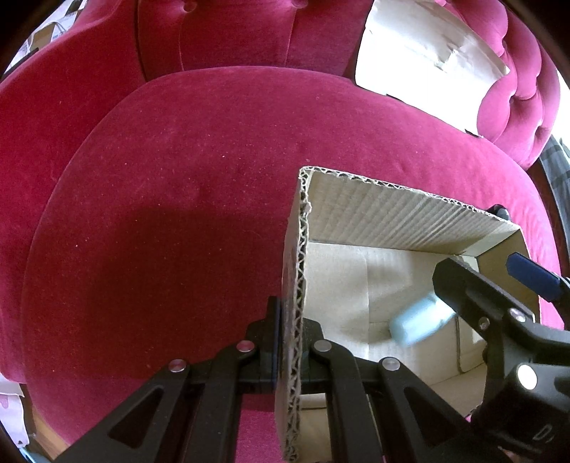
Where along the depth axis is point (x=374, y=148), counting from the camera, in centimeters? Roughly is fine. 24 cm.
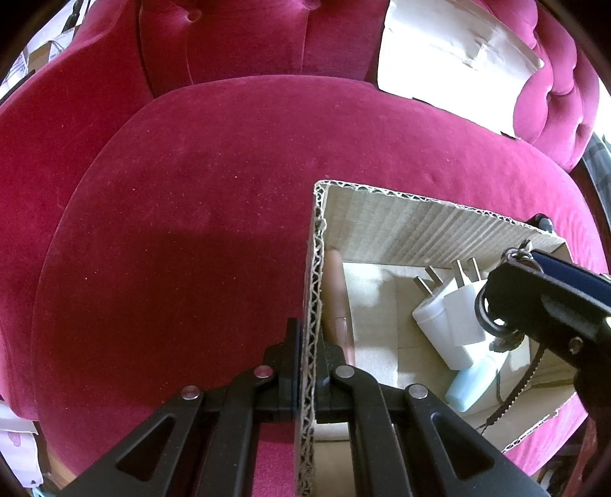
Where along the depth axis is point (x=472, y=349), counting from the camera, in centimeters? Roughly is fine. 12 cm.
